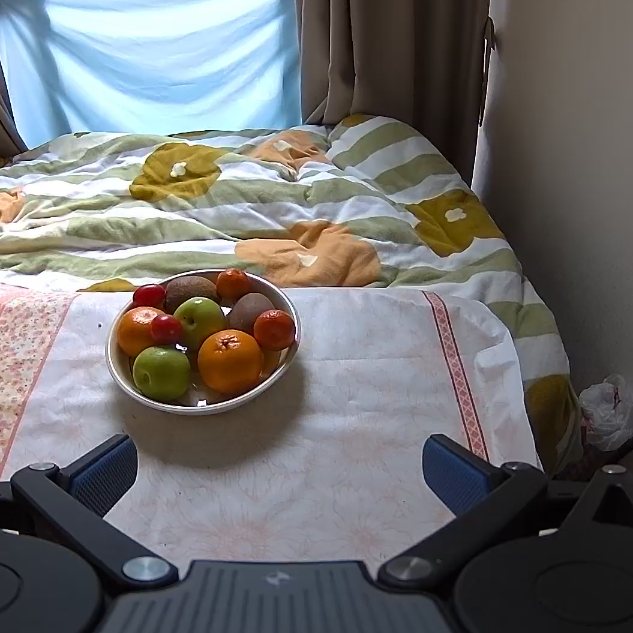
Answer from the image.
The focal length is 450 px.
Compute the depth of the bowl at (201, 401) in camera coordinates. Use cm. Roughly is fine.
The camera is 43 cm from the bowl at (201, 401).
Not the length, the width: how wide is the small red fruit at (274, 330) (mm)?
Approximately 40 mm.
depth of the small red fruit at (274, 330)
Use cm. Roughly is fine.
About 43 cm from the camera.
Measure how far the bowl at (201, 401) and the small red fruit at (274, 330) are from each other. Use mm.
I'd say 98 mm.
